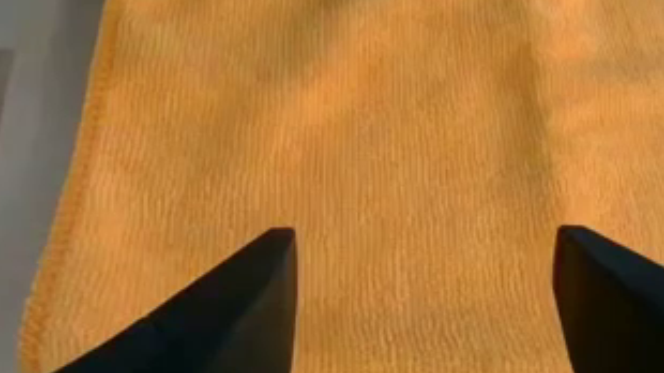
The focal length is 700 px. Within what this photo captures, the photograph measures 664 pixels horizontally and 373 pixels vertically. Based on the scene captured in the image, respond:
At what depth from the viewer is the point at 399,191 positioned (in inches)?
8.54

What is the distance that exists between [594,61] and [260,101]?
4.85 inches

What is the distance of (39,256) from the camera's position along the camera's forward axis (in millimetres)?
195

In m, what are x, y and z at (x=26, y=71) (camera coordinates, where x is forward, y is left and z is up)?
(0.222, 0.097, 0.037)

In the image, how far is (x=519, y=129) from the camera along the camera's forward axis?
232 mm

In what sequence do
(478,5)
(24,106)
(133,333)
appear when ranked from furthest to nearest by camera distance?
1. (478,5)
2. (24,106)
3. (133,333)

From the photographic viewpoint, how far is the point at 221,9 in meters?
0.24

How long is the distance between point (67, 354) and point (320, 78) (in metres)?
0.11

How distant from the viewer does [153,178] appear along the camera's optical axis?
0.21 metres

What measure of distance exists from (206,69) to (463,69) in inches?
3.49

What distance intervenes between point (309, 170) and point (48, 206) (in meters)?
0.08

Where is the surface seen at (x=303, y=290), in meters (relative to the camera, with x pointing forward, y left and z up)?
(0.199, 0.008, -0.029)

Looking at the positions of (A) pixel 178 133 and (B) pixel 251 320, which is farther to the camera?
(A) pixel 178 133

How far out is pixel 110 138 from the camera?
21.4 cm

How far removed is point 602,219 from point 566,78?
2.18 inches

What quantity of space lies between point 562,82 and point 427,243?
0.08 metres

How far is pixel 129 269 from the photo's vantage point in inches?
7.73

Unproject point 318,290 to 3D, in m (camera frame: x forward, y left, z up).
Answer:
(0.199, 0.004, -0.029)

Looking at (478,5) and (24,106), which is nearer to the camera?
(24,106)

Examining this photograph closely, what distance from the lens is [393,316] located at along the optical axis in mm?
198

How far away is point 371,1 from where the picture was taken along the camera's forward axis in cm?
25.2

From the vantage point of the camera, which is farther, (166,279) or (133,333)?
(166,279)

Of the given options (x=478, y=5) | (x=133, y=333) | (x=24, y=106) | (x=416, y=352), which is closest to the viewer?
(x=133, y=333)
